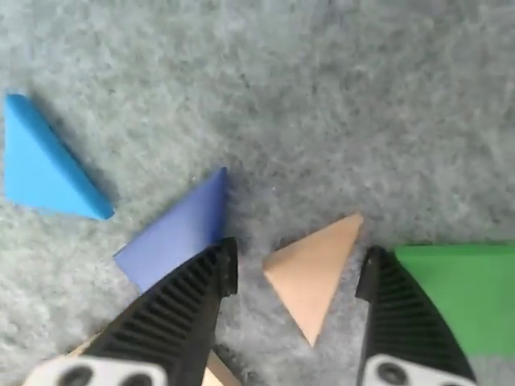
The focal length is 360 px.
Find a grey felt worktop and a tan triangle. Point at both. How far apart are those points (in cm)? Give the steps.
Grey felt worktop: pixel (322, 80), depth ≈ 10.7 cm
Tan triangle: pixel (310, 269), depth ≈ 11.6 cm
Difference across the image ≈ 5.7 cm
Depth difference = 11.6 − 10.7 = 0.9 cm
Total distance = √(difference across the image² + depth difference²) = √(5.7² + 0.9²) = 5.8 cm
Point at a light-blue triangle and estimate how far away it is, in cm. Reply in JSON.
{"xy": [44, 169], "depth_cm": 11.5}
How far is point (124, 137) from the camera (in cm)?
11.9
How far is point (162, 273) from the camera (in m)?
0.120
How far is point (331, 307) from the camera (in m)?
0.125
